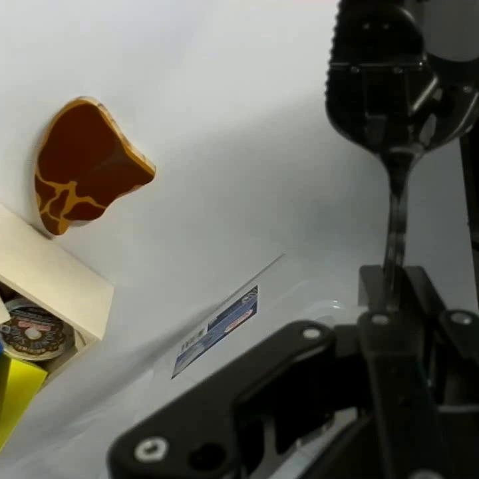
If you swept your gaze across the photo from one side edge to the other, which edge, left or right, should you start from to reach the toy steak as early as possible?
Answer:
left
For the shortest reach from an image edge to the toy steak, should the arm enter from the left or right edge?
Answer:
left
